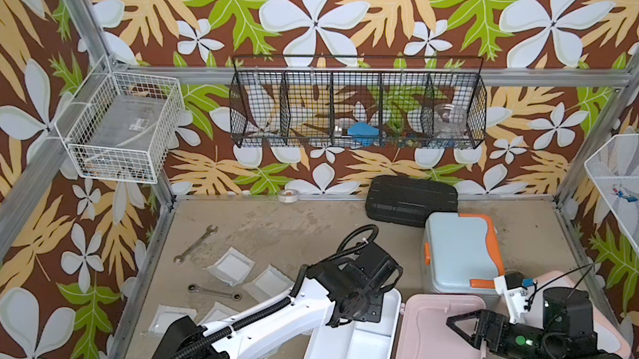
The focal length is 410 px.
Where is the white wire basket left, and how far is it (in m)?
(119, 132), 0.866 m
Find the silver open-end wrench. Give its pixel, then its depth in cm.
(210, 229), 115.6 cm
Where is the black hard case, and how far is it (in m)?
(410, 200), 1.121 m
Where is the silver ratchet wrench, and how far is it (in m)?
(193, 288), 1.031 m
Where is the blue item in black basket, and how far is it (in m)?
(365, 134), 0.964 m
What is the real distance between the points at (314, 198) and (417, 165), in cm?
32.0
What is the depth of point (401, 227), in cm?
114.3
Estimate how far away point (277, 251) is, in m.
1.121
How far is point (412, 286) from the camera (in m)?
1.037
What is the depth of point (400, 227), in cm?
114.5
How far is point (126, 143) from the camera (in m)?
0.828
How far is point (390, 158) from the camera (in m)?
1.168
